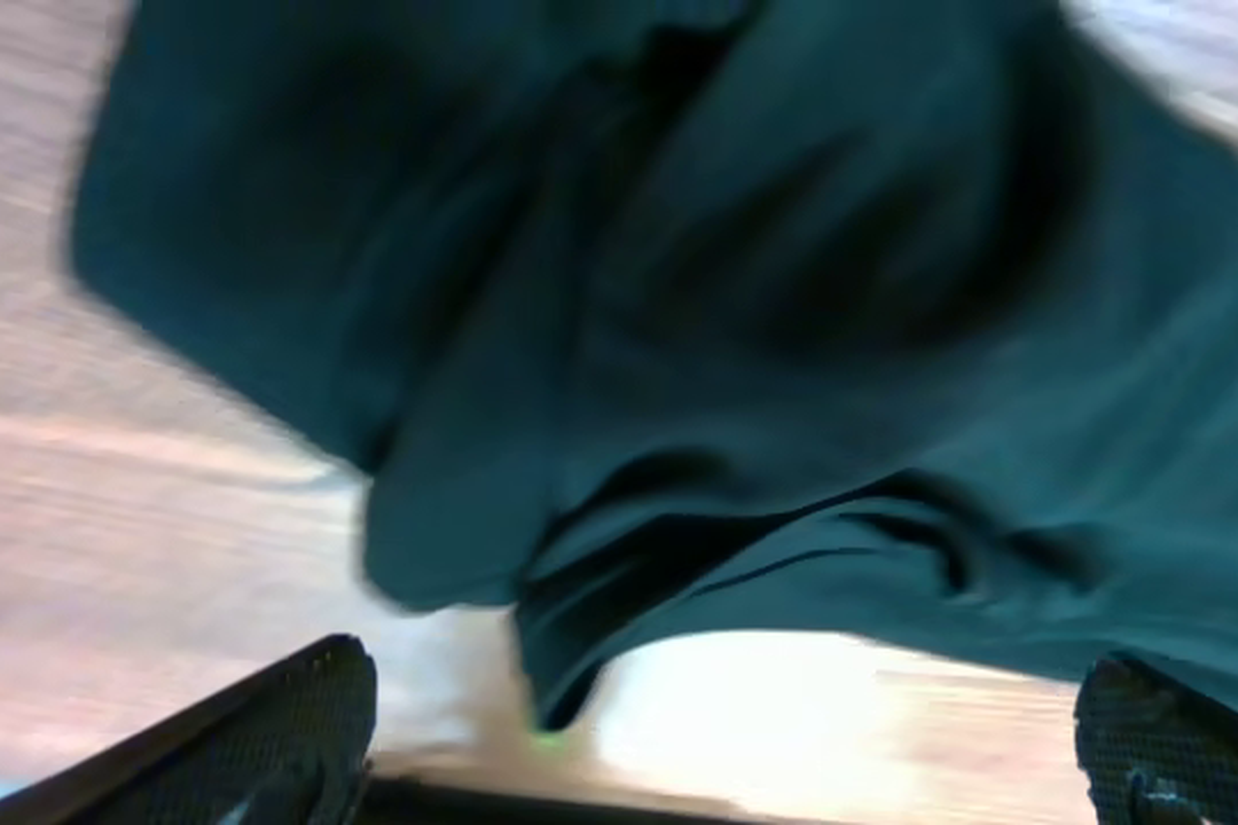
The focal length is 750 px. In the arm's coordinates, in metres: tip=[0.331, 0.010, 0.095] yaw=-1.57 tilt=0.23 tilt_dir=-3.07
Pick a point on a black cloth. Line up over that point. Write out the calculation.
Black cloth: at (792, 321)
Going straight down, the gripper lands at: (722, 315)
Gap right in the picture: about 0.016 m
Gap up in the picture: about -0.003 m
Picture right, in the arm's axes = (cos(yaw), sin(yaw)) = (cos(-1.57), sin(-1.57)) = (0.001, -1.000)
Picture up, in the arm's axes = (-sin(yaw), cos(yaw)) = (1.000, 0.001)
Move = gap right * picture right + gap up * picture up = 0.016 * (0.001, -1.000) + (-0.003) * (1.000, 0.001) = (-0.003, -0.016) m
New position = tip + move = (0.331, 0.010) + (-0.003, -0.016) = (0.328, -0.006) m
Length of the move = sqrt((-0.003)^2 + (-0.016)^2) = 0.016 m
Already lined up (within 0.02 m)? 0.016 < 0.02, so yes
